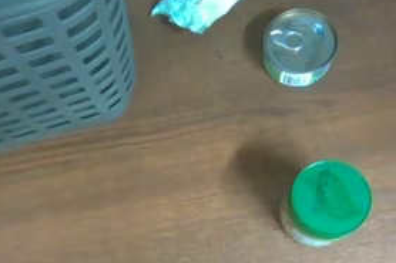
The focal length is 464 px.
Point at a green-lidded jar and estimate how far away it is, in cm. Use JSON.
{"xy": [328, 201], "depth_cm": 38.7}
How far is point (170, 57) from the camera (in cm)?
53.2
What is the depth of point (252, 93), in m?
0.51
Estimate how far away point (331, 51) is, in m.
0.47
